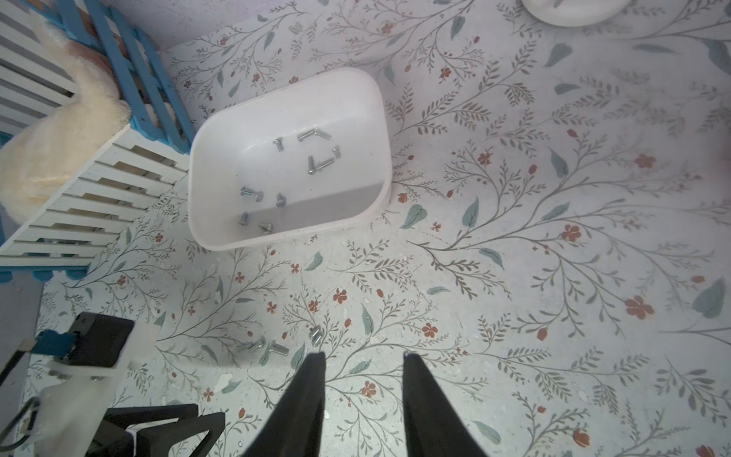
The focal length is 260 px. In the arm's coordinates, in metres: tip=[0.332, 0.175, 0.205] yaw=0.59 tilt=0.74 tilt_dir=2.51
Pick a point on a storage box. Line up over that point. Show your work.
Storage box: at (215, 158)
Going straight down, the gripper lands at: (417, 315)
Offset right in the picture ≈ -0.256 m
Offset up in the picture ≈ 0.182 m
Picture right, in the arm's axes = (cos(yaw), sin(yaw)) = (cos(0.59), sin(0.59)) = (0.831, 0.556)
Picture up, in the arm's axes = (-sin(yaw), cos(yaw)) = (-0.556, 0.831)
Move = offset right * picture right + offset up * picture up = -0.256 * (0.831, 0.556) + 0.182 * (-0.556, 0.831) = (-0.314, 0.009) m
Target = tip + move = (0.332, 0.175) + (-0.314, 0.009) = (0.018, 0.184) m
Distance to move = sqrt((-0.314)^2 + 0.009^2) = 0.314 m
Lined up before the move (within 0.02 m)? 0.314 >= 0.02, so no
